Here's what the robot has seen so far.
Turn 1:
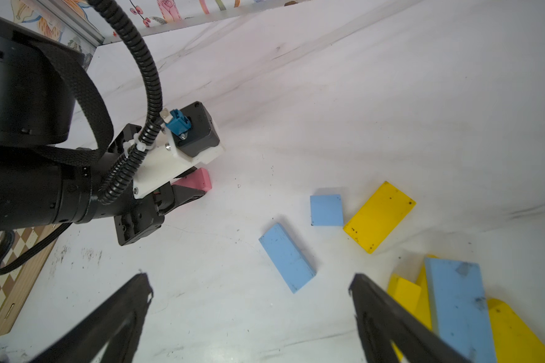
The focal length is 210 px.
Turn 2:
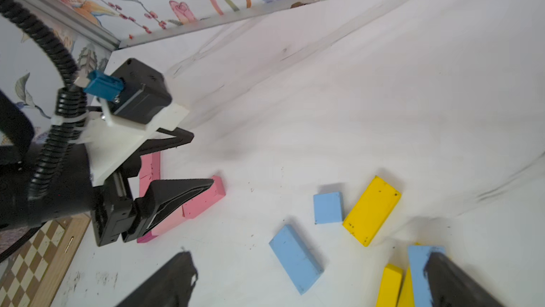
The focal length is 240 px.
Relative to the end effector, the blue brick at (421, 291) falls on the right.
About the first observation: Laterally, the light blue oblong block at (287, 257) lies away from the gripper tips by 40mm to the right.
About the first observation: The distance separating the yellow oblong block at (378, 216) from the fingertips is 158mm.
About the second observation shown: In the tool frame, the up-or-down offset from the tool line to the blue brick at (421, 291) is 106mm down.
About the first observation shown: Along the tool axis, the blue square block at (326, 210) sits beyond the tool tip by 112mm.
